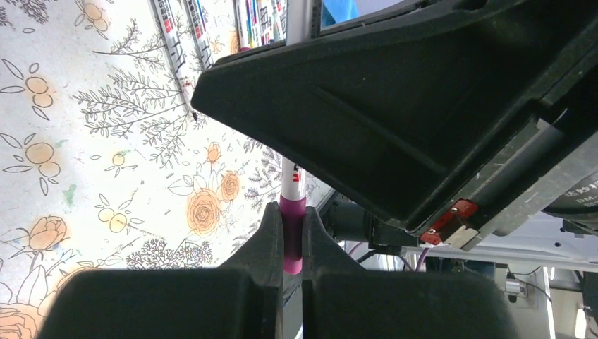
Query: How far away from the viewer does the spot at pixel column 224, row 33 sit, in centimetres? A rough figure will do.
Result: 30
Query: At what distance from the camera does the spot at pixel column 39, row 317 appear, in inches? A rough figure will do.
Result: 6
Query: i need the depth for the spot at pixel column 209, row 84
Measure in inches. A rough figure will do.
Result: 4
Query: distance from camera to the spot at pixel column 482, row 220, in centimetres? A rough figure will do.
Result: 9
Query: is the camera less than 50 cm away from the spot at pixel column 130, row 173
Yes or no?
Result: yes
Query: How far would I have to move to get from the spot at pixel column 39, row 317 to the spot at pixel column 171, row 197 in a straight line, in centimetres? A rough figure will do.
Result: 10
